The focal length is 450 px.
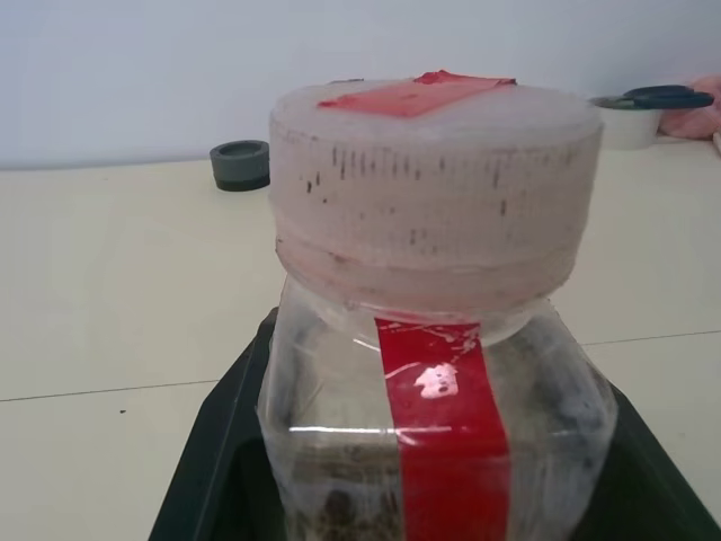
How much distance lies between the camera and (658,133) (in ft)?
1.723

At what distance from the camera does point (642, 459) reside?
64 millimetres

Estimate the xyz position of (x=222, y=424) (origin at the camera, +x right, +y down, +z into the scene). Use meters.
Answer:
(-0.020, 0.022, 0.064)

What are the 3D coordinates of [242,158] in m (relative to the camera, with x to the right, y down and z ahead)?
(-0.114, -0.112, 0.428)

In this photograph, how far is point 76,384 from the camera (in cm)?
22.5

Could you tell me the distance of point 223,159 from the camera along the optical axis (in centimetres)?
42.8

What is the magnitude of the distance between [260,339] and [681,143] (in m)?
0.587

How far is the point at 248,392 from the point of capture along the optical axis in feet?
0.220

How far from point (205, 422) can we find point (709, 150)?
1.945 feet

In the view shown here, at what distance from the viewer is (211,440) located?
0.206 ft

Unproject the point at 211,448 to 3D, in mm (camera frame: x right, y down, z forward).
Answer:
(-21, 24, 62)

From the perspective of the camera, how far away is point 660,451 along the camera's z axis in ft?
0.218

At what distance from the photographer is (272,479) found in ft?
0.201

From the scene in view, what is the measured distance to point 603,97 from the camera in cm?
51.9
